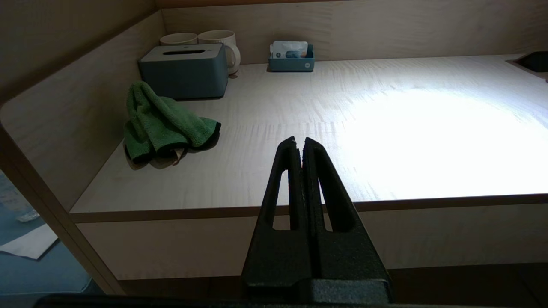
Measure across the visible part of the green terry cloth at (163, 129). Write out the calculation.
Physical size ≈ 10.5 cm
Edge pixels: (147, 161), (178, 103)
Apparent size = sqrt((178 - 147)^2 + (161 - 103)^2) = 66 px
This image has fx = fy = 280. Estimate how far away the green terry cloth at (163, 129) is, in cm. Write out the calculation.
Distance from the camera = focal length * physical size / apparent size = 280 * 10.5 / 66 = 44.5 cm
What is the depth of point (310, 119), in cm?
52.5
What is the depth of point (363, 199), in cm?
36.3
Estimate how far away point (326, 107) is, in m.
0.561
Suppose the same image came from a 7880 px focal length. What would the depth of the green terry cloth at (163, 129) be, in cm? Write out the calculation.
Distance from the camera = focal length * physical size / apparent size = 7880 * 10.5 / 66 = 1253.6 cm
